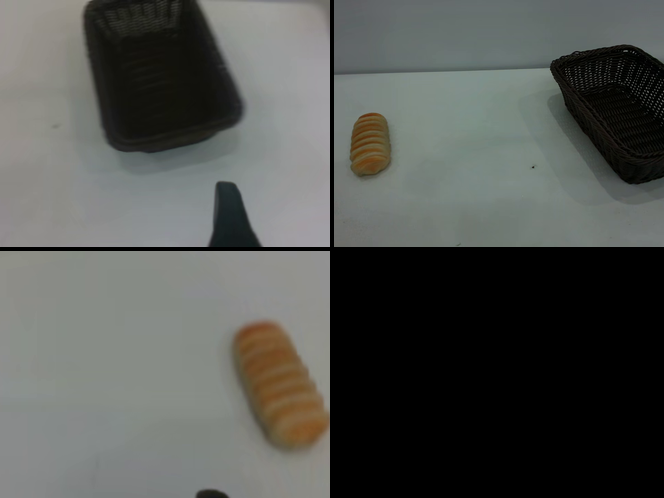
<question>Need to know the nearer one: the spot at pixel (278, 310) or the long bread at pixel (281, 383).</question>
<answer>the long bread at pixel (281, 383)</answer>
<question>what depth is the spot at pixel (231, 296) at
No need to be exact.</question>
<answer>around 672 millimeters</answer>
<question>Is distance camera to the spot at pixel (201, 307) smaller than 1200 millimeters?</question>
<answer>yep</answer>
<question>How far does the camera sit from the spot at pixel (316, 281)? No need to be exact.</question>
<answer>around 692 millimeters</answer>
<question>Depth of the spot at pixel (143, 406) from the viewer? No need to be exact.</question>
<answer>around 572 millimeters</answer>
